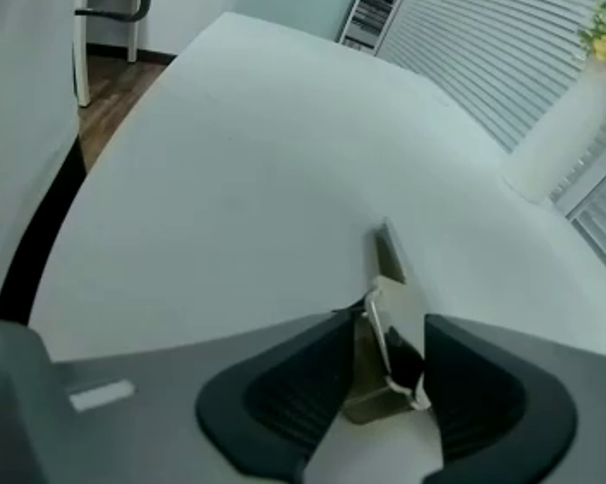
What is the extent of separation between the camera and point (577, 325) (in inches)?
6.57

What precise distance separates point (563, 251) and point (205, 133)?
0.450m

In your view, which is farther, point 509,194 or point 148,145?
point 509,194

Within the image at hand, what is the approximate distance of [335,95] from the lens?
34.0 centimetres

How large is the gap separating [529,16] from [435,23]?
1.299 feet

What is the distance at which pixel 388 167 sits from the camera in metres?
0.256

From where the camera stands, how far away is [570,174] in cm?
28.3

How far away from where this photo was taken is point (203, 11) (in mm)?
1490

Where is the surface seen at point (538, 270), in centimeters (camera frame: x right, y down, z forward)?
(24.4, 4.3, 20.6)

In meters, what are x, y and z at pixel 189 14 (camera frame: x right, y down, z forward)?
(-0.972, -1.575, 1.511)

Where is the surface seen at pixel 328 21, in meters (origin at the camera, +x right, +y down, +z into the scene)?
(0.084, -1.617, 1.523)

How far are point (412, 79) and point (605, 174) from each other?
1.716 feet

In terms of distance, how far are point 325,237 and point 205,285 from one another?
0.266 feet

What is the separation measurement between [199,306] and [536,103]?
25.22 inches

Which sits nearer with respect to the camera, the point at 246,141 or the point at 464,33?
the point at 246,141

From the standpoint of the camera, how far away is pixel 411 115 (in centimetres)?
37.4

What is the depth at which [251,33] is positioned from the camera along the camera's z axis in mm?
430

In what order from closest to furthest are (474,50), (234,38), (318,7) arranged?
(234,38)
(474,50)
(318,7)

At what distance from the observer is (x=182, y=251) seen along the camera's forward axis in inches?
6.02

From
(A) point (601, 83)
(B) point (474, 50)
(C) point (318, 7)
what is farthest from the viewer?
(C) point (318, 7)

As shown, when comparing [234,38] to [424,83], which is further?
[424,83]

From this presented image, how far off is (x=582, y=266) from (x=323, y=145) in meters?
0.387

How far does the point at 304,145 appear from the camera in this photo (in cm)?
24.4
